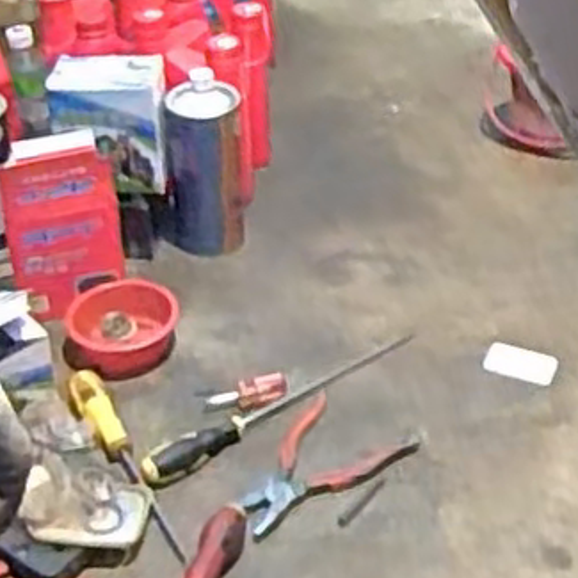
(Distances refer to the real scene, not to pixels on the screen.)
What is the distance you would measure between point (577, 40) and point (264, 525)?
0.759 meters

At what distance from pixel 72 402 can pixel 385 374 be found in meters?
0.332

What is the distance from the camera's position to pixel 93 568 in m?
1.019

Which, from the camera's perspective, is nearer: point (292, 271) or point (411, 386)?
point (411, 386)

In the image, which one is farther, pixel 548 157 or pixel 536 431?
pixel 548 157

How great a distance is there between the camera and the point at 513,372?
1.238 m

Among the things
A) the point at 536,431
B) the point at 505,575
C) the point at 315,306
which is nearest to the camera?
the point at 505,575

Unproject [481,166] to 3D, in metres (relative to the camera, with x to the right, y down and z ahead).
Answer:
(0.263, -0.169, 1.562)

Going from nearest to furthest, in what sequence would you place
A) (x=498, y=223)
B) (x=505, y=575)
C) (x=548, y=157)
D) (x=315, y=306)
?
(x=505, y=575), (x=315, y=306), (x=498, y=223), (x=548, y=157)

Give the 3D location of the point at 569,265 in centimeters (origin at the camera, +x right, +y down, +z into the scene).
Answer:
(34.1, -2.9, 139.9)

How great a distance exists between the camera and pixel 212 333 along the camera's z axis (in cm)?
130.5

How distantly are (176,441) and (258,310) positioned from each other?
0.266m

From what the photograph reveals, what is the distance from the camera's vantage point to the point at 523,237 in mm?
1430

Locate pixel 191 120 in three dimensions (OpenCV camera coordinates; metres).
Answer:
(-0.115, -0.199, 1.323)

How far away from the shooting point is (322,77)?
6.053 feet

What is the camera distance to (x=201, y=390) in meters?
1.211

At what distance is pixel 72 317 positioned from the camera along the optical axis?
127.8 cm

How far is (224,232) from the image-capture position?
1415 millimetres

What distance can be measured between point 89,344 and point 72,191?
0.168m

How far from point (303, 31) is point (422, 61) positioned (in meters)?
0.389

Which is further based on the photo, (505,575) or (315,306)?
(315,306)

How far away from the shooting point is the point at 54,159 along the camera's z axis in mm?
1194

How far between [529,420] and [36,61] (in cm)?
79.6
